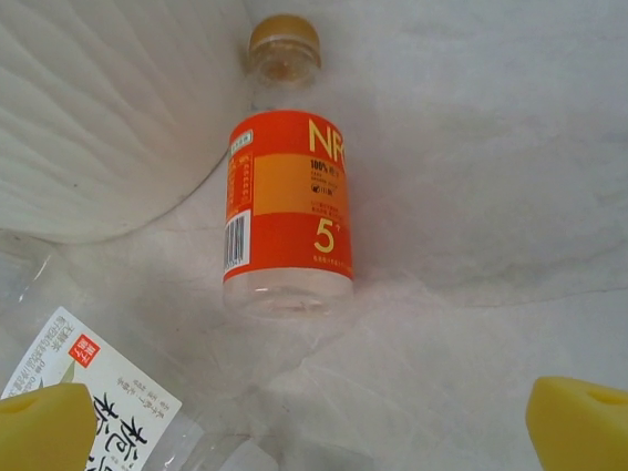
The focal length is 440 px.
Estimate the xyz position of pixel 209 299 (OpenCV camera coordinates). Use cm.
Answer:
(-5.8, 3.6, 24.0)

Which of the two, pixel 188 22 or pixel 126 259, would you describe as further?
pixel 126 259

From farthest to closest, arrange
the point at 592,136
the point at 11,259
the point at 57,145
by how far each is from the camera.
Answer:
the point at 11,259 > the point at 592,136 > the point at 57,145

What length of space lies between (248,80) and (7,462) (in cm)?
23.9

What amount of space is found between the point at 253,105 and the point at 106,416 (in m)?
0.19

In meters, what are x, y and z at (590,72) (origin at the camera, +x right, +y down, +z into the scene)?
(0.144, -0.085, 0.229)

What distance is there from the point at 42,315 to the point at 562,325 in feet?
0.94

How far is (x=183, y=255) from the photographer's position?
25.2cm

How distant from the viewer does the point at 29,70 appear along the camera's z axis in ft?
0.47

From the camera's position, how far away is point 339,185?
7.84 inches

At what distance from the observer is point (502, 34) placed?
24.7 centimetres

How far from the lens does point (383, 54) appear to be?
0.26m

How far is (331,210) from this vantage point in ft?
0.62

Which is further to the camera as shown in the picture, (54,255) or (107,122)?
(54,255)

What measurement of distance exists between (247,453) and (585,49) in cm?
26.2

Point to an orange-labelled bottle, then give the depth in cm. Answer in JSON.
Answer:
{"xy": [289, 198], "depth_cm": 18.2}

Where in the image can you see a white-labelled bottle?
[95,405]

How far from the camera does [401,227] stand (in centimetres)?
22.8

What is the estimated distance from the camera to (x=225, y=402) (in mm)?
215
